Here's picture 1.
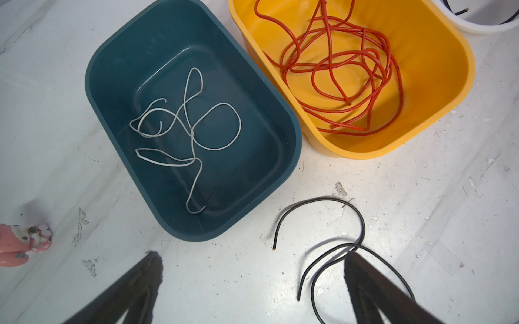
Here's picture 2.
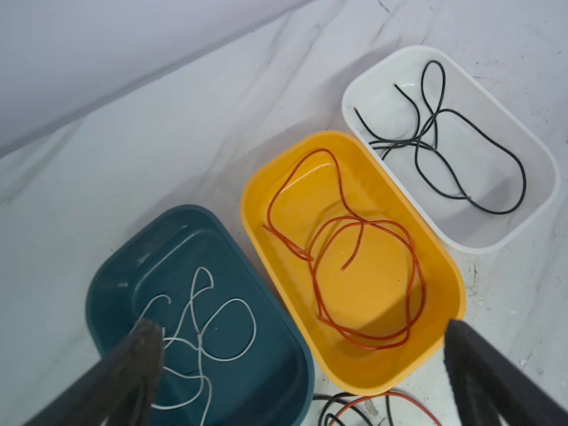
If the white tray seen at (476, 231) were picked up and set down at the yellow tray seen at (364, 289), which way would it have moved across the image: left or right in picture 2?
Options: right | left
left
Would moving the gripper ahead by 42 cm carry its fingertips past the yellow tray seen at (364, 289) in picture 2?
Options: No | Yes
Yes
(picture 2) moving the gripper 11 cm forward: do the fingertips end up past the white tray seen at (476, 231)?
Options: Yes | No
No
